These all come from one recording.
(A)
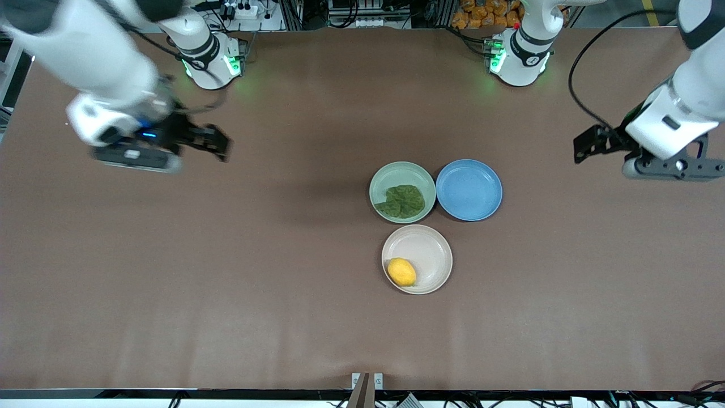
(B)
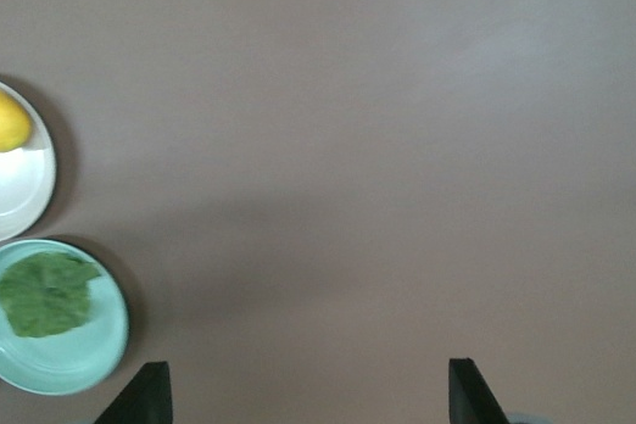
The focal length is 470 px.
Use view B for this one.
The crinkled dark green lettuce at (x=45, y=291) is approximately 4.7 in in width.
